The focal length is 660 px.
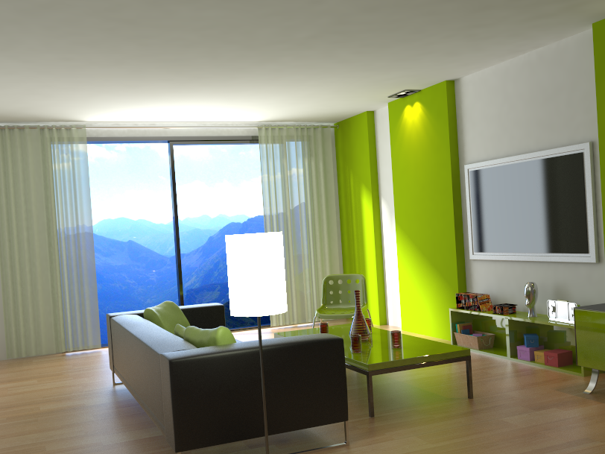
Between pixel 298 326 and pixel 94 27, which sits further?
pixel 298 326

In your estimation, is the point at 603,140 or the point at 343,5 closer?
the point at 343,5

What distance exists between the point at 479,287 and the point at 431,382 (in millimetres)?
1693

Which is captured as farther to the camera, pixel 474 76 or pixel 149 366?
pixel 474 76

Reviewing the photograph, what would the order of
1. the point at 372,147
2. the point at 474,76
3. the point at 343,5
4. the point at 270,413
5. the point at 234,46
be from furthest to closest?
the point at 372,147 → the point at 474,76 → the point at 234,46 → the point at 343,5 → the point at 270,413

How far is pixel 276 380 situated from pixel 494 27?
10.2 feet

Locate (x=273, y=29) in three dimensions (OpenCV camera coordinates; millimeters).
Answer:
(-199, -1361, 4591)

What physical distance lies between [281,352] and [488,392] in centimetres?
191

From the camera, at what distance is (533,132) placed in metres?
5.79

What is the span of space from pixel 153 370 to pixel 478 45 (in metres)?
3.64

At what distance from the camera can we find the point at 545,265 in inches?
226

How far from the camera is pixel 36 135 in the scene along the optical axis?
731 cm

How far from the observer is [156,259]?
1410 cm

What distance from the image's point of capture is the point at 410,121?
731 centimetres

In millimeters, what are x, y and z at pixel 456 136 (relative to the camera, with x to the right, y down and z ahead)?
(1541, -910, 6723)

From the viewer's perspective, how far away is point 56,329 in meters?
7.37

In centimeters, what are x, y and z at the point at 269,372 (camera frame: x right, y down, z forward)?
(-18, 79, 355)

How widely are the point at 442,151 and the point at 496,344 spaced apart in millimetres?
1990

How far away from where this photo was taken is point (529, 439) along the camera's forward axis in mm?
3702

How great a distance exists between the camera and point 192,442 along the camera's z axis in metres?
3.38

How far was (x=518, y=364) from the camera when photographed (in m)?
5.57

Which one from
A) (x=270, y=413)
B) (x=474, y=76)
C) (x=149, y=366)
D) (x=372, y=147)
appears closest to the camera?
(x=270, y=413)

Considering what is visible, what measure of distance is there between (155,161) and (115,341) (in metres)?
9.33
